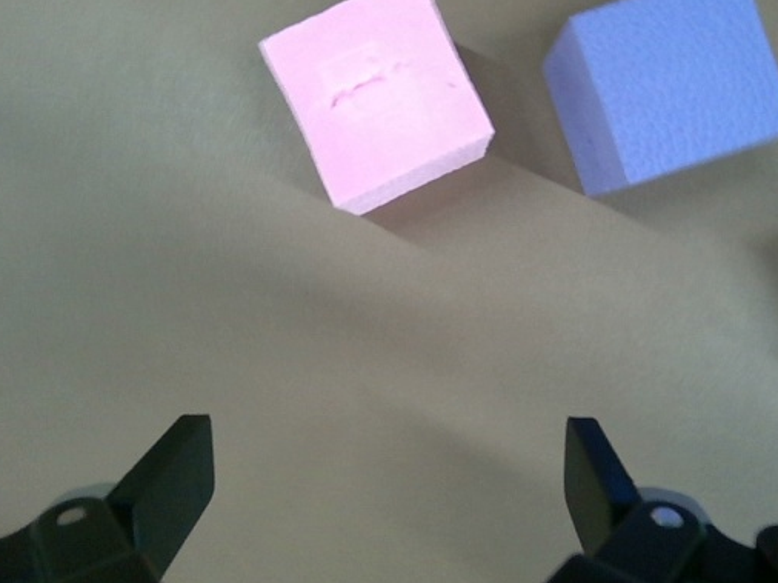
Suppose the light blue block located at 664,83 and the pink block located at 371,76 swapped spots. In the image, which side of the light blue block located at 664,83 would the pink block located at 371,76 then be on: left or right?
Right

If this photo were flipped horizontally, which side would the light blue block located at 664,83 be on, left or right?
Left

